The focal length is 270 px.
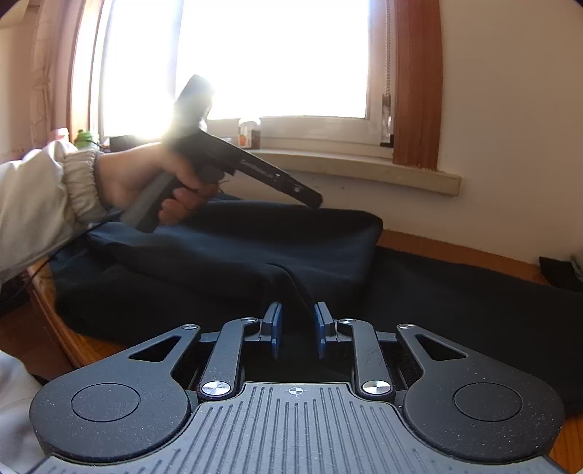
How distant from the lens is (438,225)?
1.423 feet

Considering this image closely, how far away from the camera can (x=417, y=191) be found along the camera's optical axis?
43.1 cm

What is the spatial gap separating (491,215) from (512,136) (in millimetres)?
143

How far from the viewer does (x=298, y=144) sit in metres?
0.605

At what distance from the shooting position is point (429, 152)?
38.7cm

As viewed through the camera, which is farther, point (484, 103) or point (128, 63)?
point (128, 63)

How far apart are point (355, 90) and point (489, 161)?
1.061 ft

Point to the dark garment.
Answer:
(254, 255)

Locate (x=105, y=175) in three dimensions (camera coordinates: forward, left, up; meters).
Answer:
(0.268, 0.240, 0.087)

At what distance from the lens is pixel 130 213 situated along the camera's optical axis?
0.917ft

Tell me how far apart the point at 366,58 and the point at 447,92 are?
230 millimetres

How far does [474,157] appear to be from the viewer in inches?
14.31

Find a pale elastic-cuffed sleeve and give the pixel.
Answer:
(43, 197)

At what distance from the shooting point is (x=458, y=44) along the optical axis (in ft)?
0.974

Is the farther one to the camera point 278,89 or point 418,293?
point 278,89

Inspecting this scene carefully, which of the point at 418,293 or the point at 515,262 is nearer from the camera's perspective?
the point at 418,293

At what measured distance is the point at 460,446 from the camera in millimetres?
35

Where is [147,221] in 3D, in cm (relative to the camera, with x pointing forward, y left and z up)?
(28.5, 17.9, 2.9)

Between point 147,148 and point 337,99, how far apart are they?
1.449 feet
